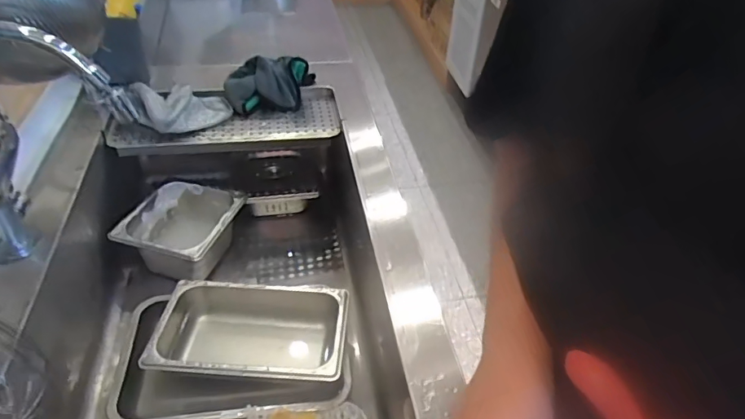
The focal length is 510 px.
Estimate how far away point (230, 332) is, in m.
0.689
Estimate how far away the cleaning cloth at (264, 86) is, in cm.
96.4
